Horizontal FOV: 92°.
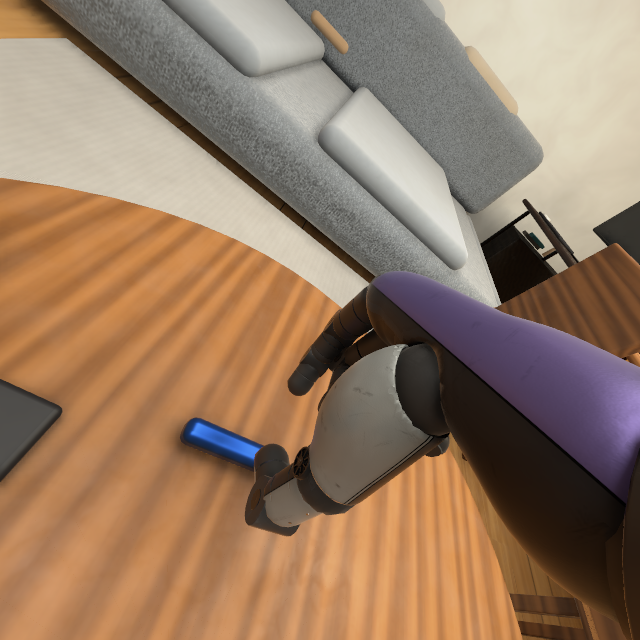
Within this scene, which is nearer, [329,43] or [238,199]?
[238,199]

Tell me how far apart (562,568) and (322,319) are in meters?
0.509

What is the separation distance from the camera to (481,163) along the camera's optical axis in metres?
2.362

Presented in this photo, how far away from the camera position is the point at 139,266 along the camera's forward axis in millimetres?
404

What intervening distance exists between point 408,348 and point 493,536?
158.2cm

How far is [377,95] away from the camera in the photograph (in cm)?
220.9

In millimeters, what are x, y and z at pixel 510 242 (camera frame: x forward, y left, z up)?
(2557, -1599, 651)

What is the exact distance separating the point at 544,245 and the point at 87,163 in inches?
146.33

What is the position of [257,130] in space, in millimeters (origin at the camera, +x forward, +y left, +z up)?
(1236, 253, 769)

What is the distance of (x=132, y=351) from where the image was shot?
34.6 cm

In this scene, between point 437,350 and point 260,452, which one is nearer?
point 437,350

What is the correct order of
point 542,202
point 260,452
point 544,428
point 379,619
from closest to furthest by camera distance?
point 544,428 → point 260,452 → point 379,619 → point 542,202

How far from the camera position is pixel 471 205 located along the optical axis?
258.7cm

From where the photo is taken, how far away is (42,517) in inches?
9.55

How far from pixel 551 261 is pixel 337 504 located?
395.8 centimetres

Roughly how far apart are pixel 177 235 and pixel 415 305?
0.434 m

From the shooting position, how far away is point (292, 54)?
1506 millimetres

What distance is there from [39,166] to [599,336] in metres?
1.664

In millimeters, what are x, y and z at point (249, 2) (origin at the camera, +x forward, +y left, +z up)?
(1403, 325, 1462)

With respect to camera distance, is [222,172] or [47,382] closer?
[47,382]

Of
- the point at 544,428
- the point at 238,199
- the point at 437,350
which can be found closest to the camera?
the point at 544,428

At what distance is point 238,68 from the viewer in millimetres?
1167

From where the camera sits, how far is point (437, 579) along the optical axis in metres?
0.440
